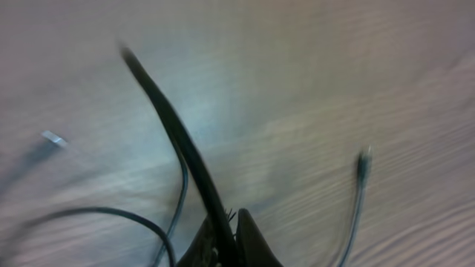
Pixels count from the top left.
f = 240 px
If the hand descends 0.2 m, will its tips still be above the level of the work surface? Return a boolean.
False
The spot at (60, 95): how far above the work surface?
Its height is 0.000 m.
